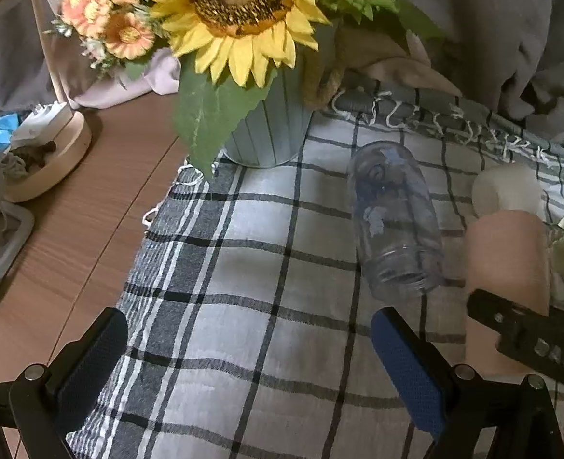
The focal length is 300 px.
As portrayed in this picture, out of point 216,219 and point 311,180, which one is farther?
point 311,180

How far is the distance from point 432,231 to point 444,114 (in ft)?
0.80

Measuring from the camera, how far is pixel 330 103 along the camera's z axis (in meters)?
0.36

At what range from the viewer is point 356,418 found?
0.569 ft

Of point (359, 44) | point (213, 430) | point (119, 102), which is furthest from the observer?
point (119, 102)

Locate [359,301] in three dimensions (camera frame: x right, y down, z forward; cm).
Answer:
(6.2, 5.7, 22.6)

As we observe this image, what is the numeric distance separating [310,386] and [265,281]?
3.54 inches

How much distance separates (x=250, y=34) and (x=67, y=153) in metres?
0.31

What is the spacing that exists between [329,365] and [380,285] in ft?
0.24

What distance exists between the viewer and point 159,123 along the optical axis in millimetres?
379

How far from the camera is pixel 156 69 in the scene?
0.41 meters

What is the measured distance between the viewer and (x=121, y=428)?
158 mm

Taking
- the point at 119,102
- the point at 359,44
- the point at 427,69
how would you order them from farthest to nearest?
1. the point at 119,102
2. the point at 427,69
3. the point at 359,44

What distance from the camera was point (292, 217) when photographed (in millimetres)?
274

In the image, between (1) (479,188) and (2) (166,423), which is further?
(1) (479,188)

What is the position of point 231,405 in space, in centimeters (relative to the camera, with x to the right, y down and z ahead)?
(-3.2, 12.2, 17.8)

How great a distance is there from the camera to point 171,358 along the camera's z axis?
19.5cm

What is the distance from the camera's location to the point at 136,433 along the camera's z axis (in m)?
0.16

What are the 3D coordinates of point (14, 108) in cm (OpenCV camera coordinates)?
(-57.4, -26.8, 40.9)

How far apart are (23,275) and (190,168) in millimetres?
232

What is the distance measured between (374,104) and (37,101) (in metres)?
0.64

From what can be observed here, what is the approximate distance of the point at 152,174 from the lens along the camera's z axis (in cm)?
31.5

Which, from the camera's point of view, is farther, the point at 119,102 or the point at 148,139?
the point at 119,102
